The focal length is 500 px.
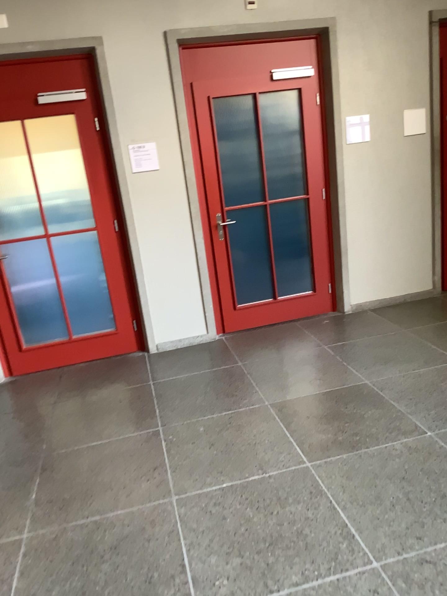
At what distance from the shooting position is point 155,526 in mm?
2207

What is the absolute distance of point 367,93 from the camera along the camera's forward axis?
4.18 m

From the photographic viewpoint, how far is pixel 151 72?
3.74 metres

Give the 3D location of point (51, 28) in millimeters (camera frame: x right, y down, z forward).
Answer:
(-1230, -1906, 3523)

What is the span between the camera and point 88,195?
154 inches

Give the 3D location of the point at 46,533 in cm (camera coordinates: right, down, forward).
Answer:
(-81, 108, 225)

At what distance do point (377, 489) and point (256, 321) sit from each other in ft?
7.72

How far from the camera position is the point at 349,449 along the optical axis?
2.58 metres

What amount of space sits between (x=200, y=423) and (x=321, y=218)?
2256 millimetres

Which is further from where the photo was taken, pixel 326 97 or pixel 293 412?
pixel 326 97

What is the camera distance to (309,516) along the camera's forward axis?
215cm

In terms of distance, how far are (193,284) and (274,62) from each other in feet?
6.28

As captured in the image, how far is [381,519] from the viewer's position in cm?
209

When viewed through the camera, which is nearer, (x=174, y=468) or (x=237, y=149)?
(x=174, y=468)

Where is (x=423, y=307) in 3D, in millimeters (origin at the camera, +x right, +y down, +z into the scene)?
(1804, 100, 4488)

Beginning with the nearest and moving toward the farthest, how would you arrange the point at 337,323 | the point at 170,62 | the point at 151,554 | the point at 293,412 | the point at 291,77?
1. the point at 151,554
2. the point at 293,412
3. the point at 170,62
4. the point at 291,77
5. the point at 337,323

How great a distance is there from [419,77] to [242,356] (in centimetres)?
282

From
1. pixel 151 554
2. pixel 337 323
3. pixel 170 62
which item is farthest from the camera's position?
pixel 337 323

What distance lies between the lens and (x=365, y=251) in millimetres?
4535

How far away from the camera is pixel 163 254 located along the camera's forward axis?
13.4 ft

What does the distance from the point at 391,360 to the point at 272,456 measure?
4.49 feet

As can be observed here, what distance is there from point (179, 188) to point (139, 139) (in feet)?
1.57
